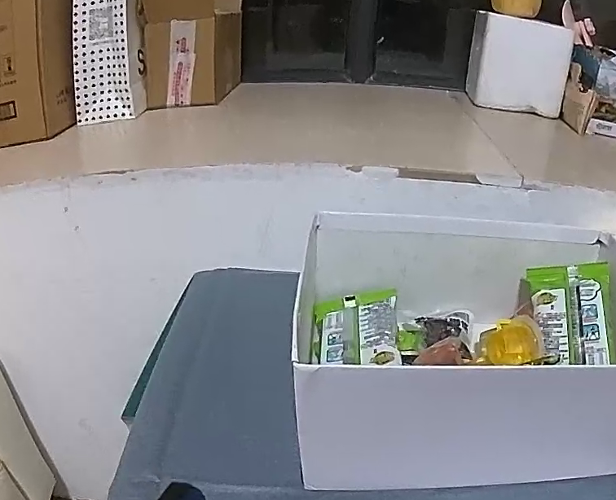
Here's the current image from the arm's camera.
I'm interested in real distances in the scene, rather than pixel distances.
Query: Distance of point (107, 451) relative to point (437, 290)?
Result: approx 643 mm
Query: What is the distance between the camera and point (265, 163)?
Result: 541 mm, roughly.
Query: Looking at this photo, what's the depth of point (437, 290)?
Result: Close to 463 mm.
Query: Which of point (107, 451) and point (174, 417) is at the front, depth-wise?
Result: The nearer one is point (174, 417).
